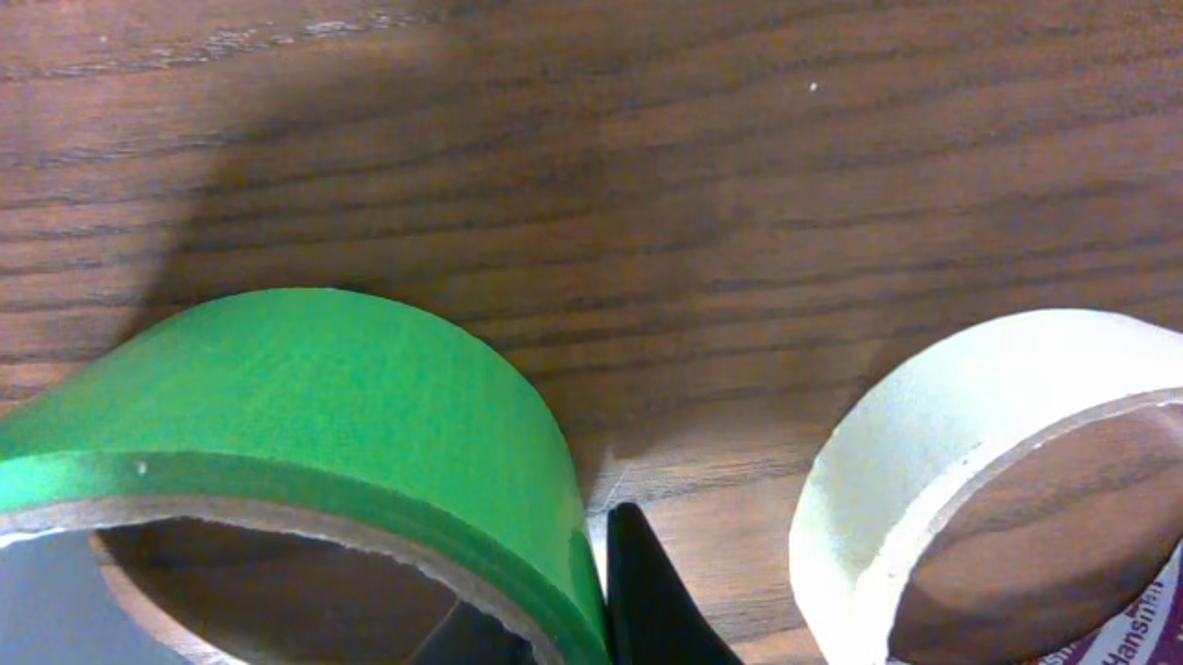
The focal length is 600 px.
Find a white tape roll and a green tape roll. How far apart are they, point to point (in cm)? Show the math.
White tape roll: pixel (1041, 372), depth ≈ 9.2 cm
Green tape roll: pixel (305, 412), depth ≈ 6.2 cm
Gap across the image ≈ 10.0 cm
Depth gap = 9.2 − 6.2 = 3.0 cm
Total distance = √(gap across the image² + depth gap²) = √(10.0² + 3.0²) = 10.4 cm
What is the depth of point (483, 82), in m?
0.090
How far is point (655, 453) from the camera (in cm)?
11.2
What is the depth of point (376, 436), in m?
0.063
